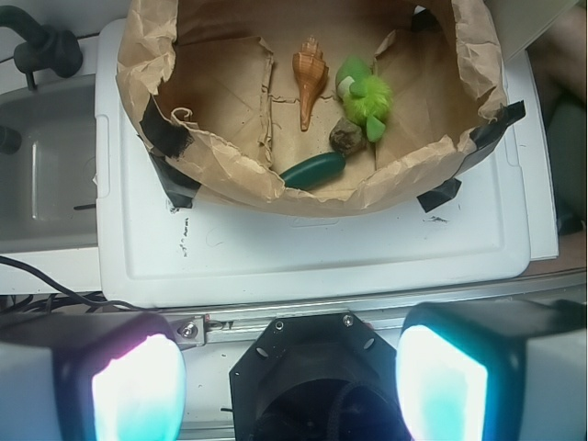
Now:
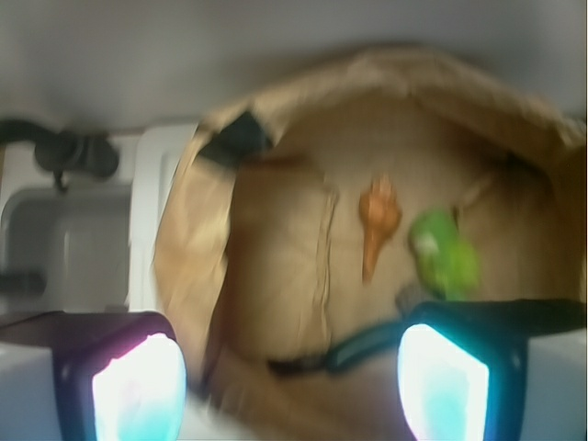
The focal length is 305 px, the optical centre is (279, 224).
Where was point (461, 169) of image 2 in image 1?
[375, 34]
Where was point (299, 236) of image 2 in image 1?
[244, 95]
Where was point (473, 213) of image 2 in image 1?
[387, 66]
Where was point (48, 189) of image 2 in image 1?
[22, 89]
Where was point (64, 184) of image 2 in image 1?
[36, 83]
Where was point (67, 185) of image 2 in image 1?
[38, 83]
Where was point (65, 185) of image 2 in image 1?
[37, 83]
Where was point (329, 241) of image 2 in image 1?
[270, 97]
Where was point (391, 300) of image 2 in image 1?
[326, 141]
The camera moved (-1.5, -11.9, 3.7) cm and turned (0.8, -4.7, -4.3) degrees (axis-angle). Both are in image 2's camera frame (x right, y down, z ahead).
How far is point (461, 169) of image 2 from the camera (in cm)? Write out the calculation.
In image 1: (375, 34)
Lens distortion: too large to triangulate
Estimated depth ≈ 22.0 cm
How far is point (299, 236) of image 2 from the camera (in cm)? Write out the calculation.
In image 1: (244, 95)
Lens distortion: small
Corrected for the turn = (244, 95) rotated by (-0.8, 4.7, 4.3) degrees = (279, 99)
Parallax in y = 99 − 236 = -137 px
Pixels from centre = 99 − 224 = -125 px
Depth = (focal length × move down − pixels from centre × move ahead) / parallax = (305 × (-11.9) − (-125) × 3.7) / (-137) = (-3629.5 − (-462.5)) / (-137) = -3167 / (-137) = 23.1 cm
